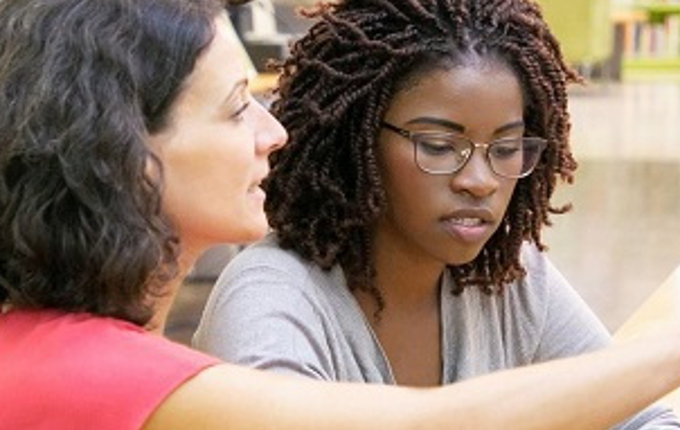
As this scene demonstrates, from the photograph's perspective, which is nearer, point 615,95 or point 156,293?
point 156,293

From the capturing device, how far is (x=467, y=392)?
4.16 ft

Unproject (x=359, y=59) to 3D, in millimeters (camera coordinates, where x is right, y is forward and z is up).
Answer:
(20, 2073, 160)

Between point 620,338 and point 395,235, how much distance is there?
789mm

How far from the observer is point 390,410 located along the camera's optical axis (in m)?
1.27

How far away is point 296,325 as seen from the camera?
75.2 inches

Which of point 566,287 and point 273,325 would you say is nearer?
point 273,325

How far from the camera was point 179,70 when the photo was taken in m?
1.41

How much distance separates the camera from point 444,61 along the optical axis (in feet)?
6.72

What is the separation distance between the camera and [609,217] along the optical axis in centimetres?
821

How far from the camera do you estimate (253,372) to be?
1.29 m

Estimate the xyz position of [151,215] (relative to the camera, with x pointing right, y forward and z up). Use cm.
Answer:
(-13, 138, 0)

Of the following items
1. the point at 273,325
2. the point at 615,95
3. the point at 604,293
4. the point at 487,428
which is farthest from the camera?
the point at 615,95

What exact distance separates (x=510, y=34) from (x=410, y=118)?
6.0 inches

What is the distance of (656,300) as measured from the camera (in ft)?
10.8

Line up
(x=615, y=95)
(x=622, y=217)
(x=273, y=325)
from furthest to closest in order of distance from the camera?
(x=615, y=95), (x=622, y=217), (x=273, y=325)

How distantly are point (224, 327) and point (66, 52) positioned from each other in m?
0.56

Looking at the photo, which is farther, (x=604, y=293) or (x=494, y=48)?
(x=604, y=293)

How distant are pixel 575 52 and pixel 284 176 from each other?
1172cm

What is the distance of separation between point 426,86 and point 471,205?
0.46 ft

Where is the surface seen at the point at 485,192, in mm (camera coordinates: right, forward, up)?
(143, 1984, 22)

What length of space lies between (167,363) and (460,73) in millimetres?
831

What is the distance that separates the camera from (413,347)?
6.79 feet
